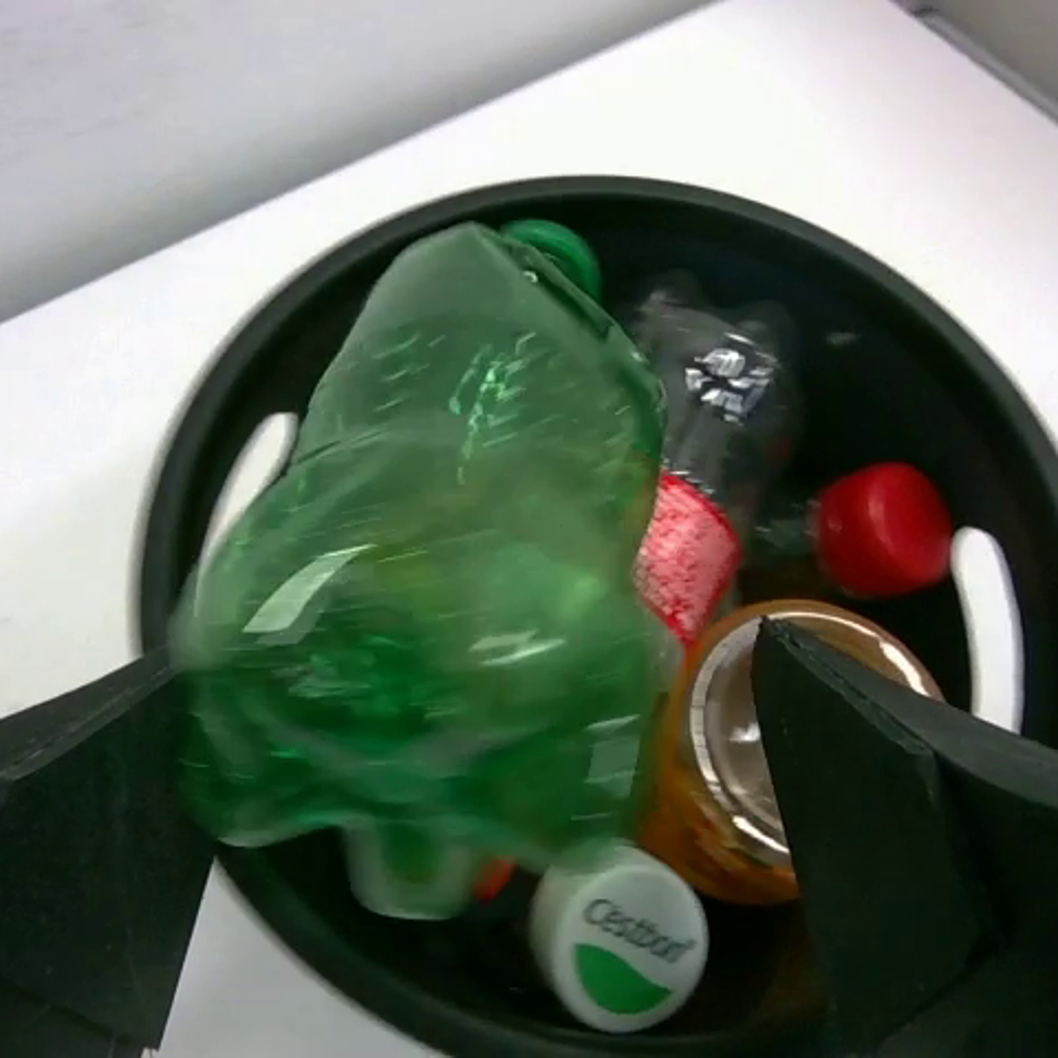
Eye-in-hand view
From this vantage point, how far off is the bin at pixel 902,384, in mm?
213 mm
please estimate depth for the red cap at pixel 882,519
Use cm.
20.6 cm
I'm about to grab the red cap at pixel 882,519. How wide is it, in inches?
1.2 in
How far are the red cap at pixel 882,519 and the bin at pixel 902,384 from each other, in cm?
3.5 cm
